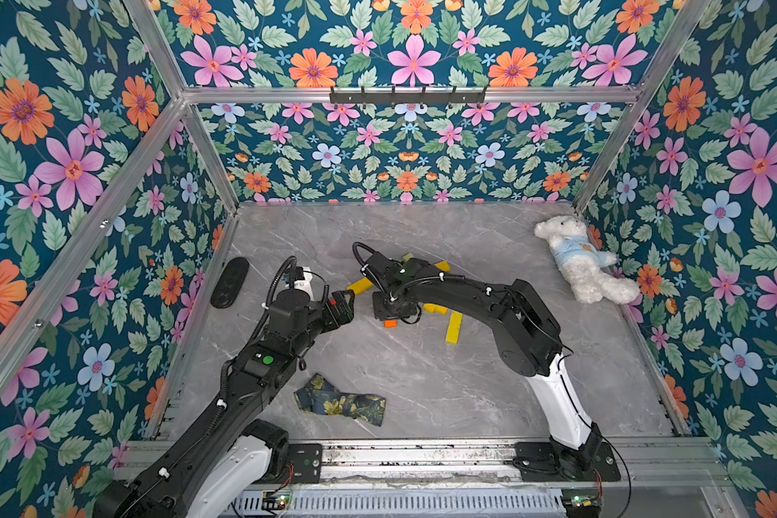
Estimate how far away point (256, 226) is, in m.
1.172
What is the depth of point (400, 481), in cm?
73.9
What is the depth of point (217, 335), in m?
0.936
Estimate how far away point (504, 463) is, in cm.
76.4
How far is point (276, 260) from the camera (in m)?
1.084
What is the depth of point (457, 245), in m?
1.121
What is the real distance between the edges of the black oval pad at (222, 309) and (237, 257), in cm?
16.7
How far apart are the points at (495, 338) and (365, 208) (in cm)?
73.9
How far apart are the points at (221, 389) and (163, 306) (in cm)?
51.9
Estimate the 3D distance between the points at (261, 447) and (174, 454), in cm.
20.9
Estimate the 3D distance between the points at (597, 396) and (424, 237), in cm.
60.3
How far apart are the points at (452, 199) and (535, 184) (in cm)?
27.5
